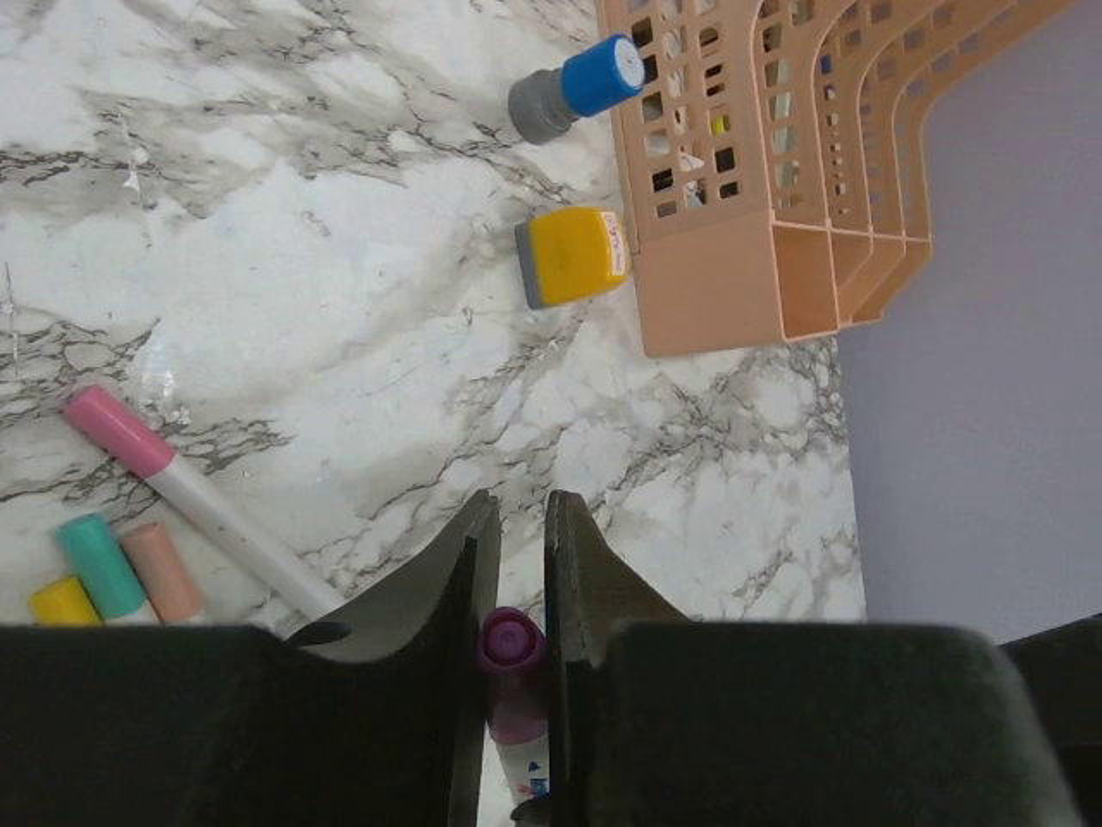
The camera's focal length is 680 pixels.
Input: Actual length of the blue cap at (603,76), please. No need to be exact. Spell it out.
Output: four centimetres
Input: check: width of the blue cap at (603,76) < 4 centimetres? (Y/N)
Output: Y
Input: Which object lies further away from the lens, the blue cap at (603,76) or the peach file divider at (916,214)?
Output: the peach file divider
